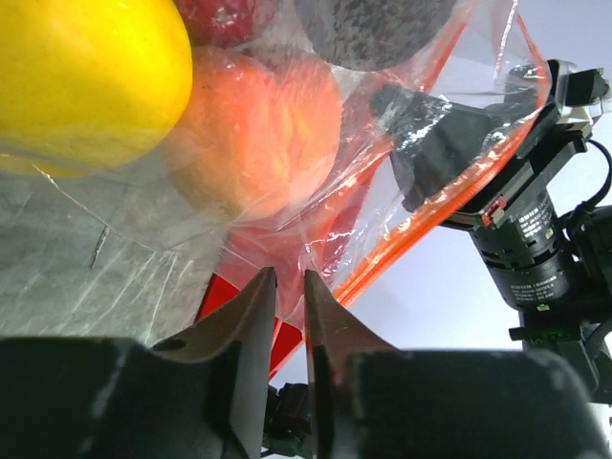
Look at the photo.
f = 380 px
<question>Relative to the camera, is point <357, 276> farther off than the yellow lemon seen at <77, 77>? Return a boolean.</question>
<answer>true</answer>
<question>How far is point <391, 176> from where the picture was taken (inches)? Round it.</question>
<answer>7 in</answer>
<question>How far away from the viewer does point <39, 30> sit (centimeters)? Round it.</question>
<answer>7 cm</answer>
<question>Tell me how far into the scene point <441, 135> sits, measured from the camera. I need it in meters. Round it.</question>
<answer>0.17 m</answer>
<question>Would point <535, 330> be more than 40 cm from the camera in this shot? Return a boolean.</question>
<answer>false</answer>
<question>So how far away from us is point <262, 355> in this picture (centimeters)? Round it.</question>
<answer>10 cm</answer>
